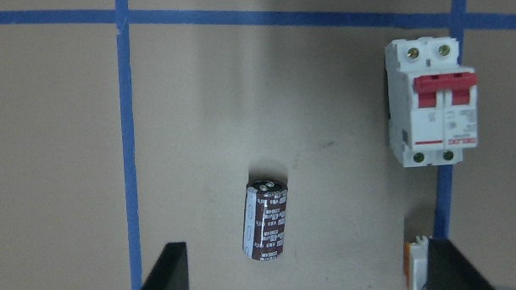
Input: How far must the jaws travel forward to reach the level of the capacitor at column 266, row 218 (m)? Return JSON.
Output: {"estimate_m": 0.118}
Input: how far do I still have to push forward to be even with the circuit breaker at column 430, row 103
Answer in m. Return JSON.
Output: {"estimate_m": 0.080}
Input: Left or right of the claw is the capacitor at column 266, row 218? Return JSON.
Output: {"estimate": "left"}
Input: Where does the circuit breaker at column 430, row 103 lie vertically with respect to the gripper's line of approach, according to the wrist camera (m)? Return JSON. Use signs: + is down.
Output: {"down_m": -0.053}
